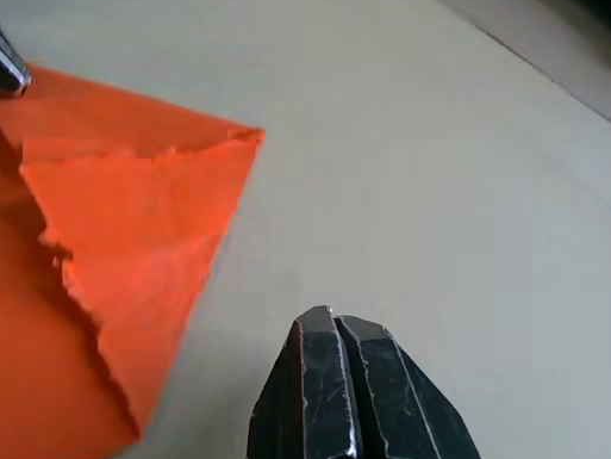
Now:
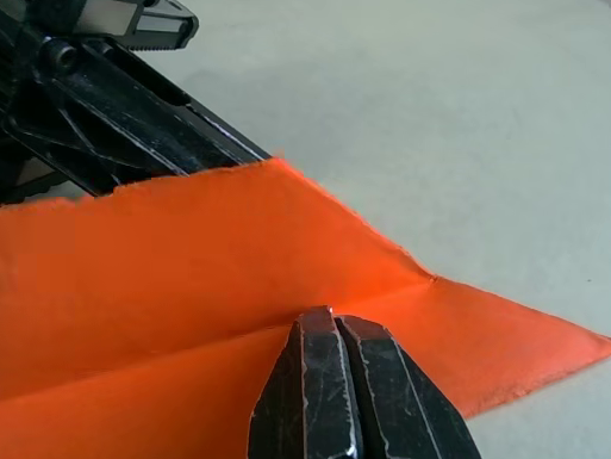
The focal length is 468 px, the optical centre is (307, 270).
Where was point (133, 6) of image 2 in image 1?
out of view
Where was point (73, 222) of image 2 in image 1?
out of view
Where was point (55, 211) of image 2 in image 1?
out of view
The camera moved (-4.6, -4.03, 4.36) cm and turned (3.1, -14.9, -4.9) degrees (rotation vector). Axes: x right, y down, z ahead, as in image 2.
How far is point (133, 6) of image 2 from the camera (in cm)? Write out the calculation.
In image 1: out of view, so can't triangulate
Depth ≈ 10.5 cm
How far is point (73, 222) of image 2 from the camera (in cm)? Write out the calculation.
In image 1: out of view, so can't triangulate
Depth ≈ 9.1 cm
